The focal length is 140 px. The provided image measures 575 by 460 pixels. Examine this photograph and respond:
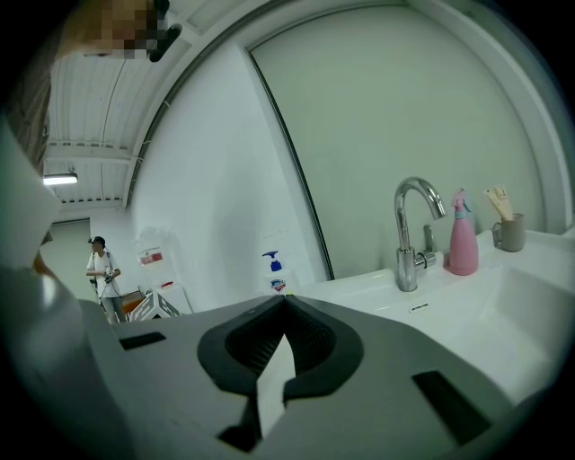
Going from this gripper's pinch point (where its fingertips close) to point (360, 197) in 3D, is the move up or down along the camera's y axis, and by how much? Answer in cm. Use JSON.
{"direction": "up", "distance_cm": 17.5}

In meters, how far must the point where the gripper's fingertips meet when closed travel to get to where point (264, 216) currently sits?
0.395

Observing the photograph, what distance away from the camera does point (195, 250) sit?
733 millimetres

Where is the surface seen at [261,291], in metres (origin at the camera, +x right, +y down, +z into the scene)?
(-0.106, 0.261, 0.527)

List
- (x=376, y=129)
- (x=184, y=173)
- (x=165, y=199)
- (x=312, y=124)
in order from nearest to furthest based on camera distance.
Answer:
(x=376, y=129) < (x=312, y=124) < (x=184, y=173) < (x=165, y=199)

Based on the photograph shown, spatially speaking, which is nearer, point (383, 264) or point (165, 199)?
point (383, 264)

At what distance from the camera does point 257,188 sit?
1.588ft

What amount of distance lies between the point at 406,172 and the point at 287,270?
1.862ft

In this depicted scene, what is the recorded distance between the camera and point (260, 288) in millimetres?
527

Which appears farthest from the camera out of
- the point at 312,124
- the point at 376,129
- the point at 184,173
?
the point at 184,173

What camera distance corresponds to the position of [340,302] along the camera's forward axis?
0.343 meters

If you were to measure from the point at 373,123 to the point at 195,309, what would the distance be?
5.312 feet

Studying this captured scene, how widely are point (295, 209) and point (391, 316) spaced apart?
0.397 m

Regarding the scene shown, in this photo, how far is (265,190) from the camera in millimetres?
470

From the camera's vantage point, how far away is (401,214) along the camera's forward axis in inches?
10.06

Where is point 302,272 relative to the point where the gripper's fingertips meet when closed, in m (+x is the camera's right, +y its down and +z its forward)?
(0.057, 0.095, 0.334)

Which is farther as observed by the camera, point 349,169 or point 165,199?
point 165,199

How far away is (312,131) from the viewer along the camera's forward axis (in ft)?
1.733

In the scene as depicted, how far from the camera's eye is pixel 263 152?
0.456 metres

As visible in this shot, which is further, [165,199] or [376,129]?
[165,199]

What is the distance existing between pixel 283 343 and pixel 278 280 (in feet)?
0.531

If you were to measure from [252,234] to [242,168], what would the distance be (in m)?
0.272

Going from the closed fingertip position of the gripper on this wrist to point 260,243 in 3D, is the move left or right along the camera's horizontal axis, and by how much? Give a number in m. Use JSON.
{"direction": "left", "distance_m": 0.093}

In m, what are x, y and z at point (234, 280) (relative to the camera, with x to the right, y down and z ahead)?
(-0.249, 0.248, 0.597)

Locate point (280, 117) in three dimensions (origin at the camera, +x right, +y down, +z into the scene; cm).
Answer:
(-3.4, -57.0, 57.8)

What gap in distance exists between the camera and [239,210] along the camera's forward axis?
0.534 metres

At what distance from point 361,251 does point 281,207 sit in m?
0.357
